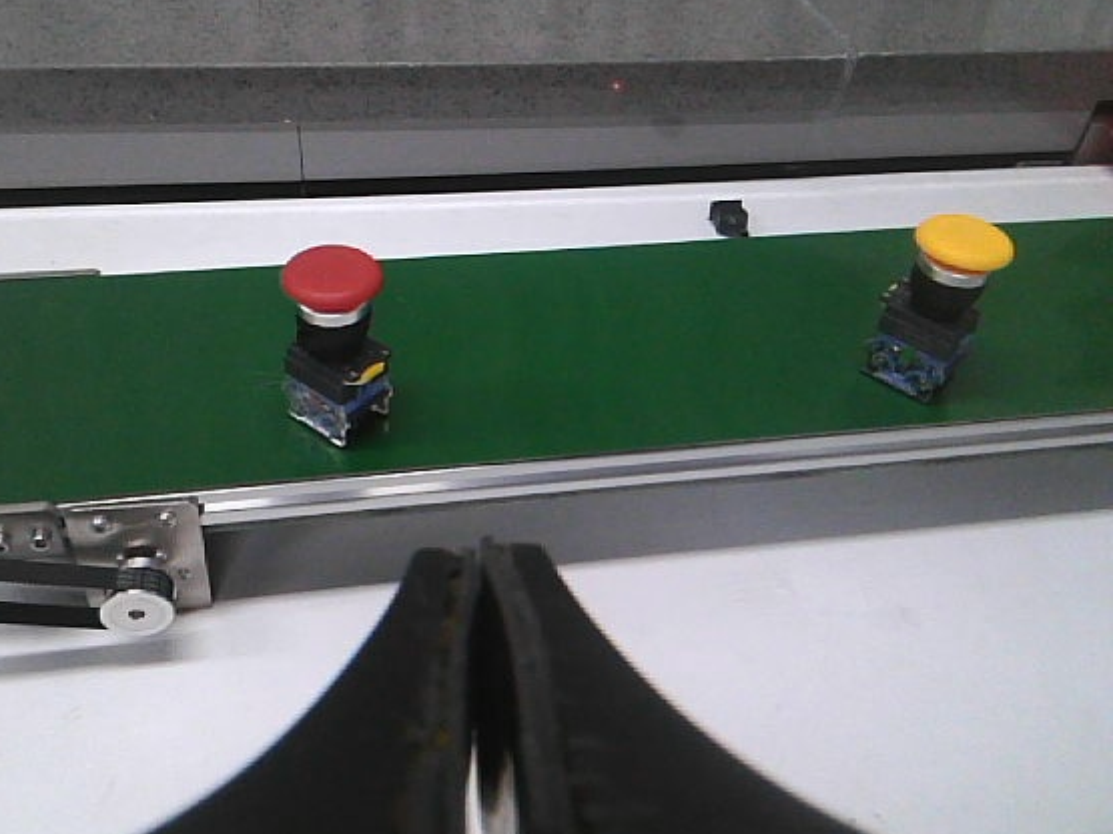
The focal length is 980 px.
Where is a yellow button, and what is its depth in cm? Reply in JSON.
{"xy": [959, 241], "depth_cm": 40.0}
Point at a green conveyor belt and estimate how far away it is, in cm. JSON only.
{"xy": [63, 389], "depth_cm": 42.2}
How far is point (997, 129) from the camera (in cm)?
73.0
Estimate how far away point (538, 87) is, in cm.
64.3
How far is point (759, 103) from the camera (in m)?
0.673
